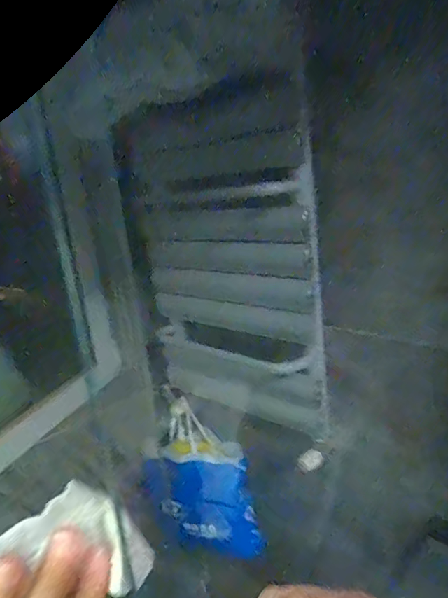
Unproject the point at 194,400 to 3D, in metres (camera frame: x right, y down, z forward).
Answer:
(-0.074, 0.254, 1.104)

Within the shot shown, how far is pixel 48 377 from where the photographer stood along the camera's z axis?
988mm

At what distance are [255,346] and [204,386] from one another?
208 millimetres

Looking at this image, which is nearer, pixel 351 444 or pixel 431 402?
pixel 431 402

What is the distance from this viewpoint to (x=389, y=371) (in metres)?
0.806

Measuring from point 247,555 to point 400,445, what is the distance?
20.43 inches

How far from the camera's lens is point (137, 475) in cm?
113.2

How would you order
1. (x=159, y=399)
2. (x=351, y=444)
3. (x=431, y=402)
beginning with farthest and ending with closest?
1. (x=159, y=399)
2. (x=351, y=444)
3. (x=431, y=402)

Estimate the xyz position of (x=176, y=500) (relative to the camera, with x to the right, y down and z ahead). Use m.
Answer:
(-0.121, 0.516, 1.134)

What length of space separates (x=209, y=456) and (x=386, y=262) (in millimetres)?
691

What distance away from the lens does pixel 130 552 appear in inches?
9.39

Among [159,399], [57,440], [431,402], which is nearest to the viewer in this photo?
[431,402]

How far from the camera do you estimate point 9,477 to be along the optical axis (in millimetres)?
907

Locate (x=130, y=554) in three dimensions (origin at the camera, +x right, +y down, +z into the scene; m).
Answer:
(-0.050, 0.138, 0.238)

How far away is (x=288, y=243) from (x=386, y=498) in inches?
22.01

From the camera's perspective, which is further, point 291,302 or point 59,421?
point 59,421

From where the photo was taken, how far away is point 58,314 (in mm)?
1045

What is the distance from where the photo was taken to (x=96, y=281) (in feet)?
3.505

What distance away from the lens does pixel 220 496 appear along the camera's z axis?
3.668 feet

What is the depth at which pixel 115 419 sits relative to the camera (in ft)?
3.697

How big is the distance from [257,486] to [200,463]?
0.153 m

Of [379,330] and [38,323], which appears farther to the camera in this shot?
[38,323]

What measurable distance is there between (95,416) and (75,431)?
0.071 metres
